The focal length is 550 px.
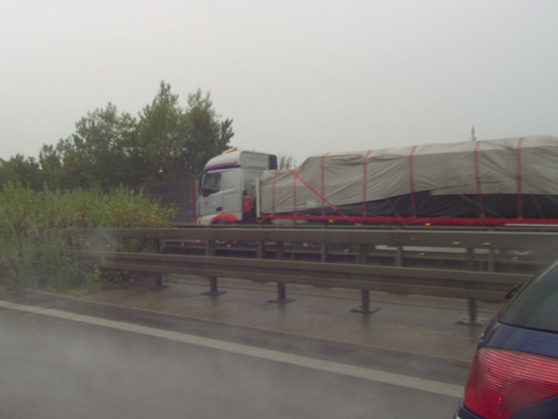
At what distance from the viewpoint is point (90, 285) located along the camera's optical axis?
10149mm

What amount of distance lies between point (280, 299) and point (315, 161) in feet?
37.5

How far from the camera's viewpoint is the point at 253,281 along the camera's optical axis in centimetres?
798

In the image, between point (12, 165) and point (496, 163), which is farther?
point (12, 165)

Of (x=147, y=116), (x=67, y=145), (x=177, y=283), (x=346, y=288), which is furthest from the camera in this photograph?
(x=67, y=145)

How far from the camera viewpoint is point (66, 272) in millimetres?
10290

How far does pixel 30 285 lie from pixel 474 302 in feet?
33.2

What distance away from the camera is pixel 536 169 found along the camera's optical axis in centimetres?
1407

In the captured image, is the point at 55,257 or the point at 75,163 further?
the point at 75,163

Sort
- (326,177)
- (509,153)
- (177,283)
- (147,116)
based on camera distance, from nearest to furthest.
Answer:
(177,283) → (509,153) → (326,177) → (147,116)

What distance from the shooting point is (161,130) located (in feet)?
143

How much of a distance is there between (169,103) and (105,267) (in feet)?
126

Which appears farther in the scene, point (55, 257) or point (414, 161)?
point (414, 161)

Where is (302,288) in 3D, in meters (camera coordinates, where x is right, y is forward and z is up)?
(0.29, 7.63, -1.04)

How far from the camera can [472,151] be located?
15.1 metres

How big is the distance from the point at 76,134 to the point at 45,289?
4315cm

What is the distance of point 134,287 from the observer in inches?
411

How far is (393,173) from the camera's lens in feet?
53.6

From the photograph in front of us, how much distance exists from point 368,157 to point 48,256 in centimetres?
983

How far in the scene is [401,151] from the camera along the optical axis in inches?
648

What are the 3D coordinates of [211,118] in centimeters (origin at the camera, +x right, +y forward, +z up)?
(-556, 4485, 724)

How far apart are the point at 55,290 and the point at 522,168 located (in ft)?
36.6

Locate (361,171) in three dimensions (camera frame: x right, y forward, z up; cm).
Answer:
(239, 1690, 110)
